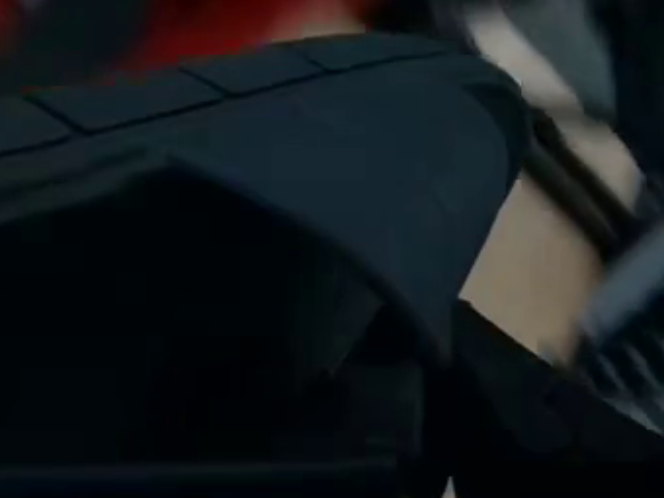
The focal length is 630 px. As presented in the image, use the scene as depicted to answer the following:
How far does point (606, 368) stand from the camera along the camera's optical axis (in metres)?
0.834

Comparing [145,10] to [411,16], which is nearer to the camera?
[145,10]

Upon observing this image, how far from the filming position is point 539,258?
669 millimetres

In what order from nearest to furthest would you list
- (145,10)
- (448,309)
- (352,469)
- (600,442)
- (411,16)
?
(352,469), (600,442), (448,309), (145,10), (411,16)

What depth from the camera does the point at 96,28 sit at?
0.489 m

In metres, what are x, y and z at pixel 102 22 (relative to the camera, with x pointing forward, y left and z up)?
(0.492, 0.177, 0.175)

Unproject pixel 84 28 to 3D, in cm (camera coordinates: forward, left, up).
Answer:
(48.4, 18.7, 16.8)

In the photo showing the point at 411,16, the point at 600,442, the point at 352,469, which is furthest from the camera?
the point at 411,16

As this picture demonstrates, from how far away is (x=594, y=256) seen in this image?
714 mm

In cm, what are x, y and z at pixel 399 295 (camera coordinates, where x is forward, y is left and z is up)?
(8.5, -0.9, -0.6)

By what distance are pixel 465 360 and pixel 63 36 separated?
48.0cm

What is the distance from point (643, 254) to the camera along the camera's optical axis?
0.653 metres

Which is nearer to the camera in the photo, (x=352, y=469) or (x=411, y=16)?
(x=352, y=469)

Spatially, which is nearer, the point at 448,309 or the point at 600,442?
the point at 600,442

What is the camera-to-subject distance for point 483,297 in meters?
0.610

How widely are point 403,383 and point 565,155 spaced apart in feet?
2.356

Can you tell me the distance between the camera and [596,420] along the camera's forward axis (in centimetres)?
6.3

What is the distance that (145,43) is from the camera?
50.0cm

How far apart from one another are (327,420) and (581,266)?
690mm

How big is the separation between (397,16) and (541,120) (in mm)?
212

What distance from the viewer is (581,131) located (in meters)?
0.762

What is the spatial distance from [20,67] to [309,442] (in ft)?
1.548
